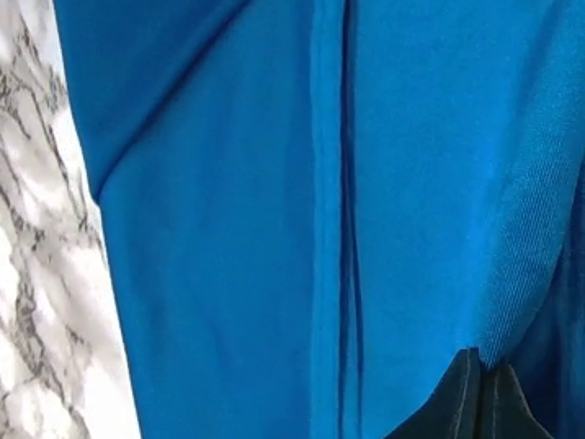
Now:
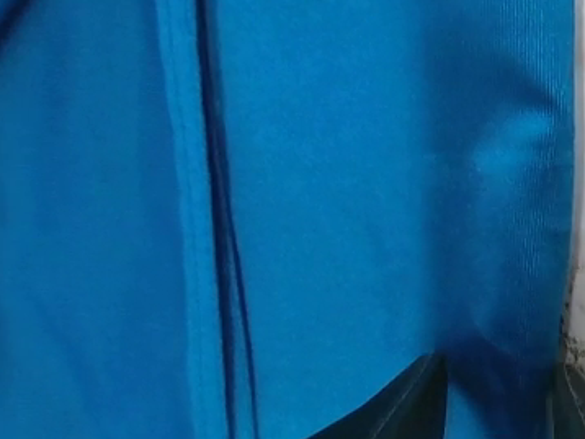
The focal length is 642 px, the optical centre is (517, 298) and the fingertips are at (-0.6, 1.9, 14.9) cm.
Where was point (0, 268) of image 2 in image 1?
[163, 266]
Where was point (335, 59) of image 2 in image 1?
[446, 98]
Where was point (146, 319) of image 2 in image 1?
[284, 308]
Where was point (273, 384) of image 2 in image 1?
[377, 367]
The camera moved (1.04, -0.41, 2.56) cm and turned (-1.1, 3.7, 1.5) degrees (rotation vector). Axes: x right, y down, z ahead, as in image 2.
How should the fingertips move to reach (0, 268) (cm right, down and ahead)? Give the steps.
Same point in image 1: (163, 266)
Lens distortion: small
With the camera's turn undone = (163, 266) rotated by (1.1, -3.7, -1.5) degrees = (106, 262)
Shift in x = 106 - 0 = 106 px
Pixels from centre = 106 - 517 = -411 px
Depth = (focal length × move right - pixels from centre × move ahead) / shift = (642 × 1.04 - (-411) × 2.56) / 106 = (667.68 - (-1052.16)) / 106 = 1719.84 / 106 = 16.2 cm
Right of the camera ≈ -13.2 cm
Down from the camera ≈ -0.8 cm
Offset = (right, down, depth) - fingertips = (-13.2, -0.8, 16.2) - (-0.6, 1.9, 14.9) = (-12.6, -2.7, 1.3) cm
Between the fingers? no
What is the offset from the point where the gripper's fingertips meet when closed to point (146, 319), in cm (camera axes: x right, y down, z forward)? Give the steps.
Same point in image 1: (284, 308)
Lens distortion: small
With the camera's turn undone = (284, 308) rotated by (1.1, -3.7, -1.5) degrees = (236, 303)
Shift in x = 236 - 146 = 90 px
Pixels from centre = 236 - 517 = -281 px
Depth = (focal length × move right - pixels from centre × move ahead) / shift = (642 × 1.04 - (-281) × 2.56) / 90 = (667.68 - (-719.36)) / 90 = 1387.04 / 90 = 15.4 cm
Right of the camera = (x - centre x) × depth / focal length = (146 - 517) × 15.4 / 642 = -8.9 cm
Down from the camera = (y - centre y) × depth / focal length = (319 - 298) × 15.4 / 642 = 0.5 cm
Offset = (right, down, depth) - fingertips = (-8.9, 0.5, 15.4) - (-0.6, 1.9, 14.9) = (-8.3, -1.4, 0.5) cm
Between the fingers? no
